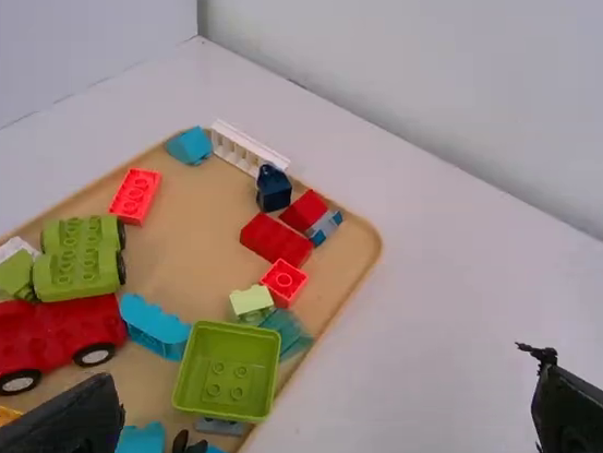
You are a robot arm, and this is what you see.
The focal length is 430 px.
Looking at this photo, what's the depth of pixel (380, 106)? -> 59.9 centimeters
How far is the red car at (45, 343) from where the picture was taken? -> 30.1 centimeters
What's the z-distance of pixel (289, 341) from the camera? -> 34.7 centimeters
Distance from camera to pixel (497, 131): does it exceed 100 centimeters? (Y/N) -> N
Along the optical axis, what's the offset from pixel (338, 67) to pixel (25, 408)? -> -30.3 centimeters
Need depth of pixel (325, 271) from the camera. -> 41.1 centimeters
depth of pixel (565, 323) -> 41.8 centimeters
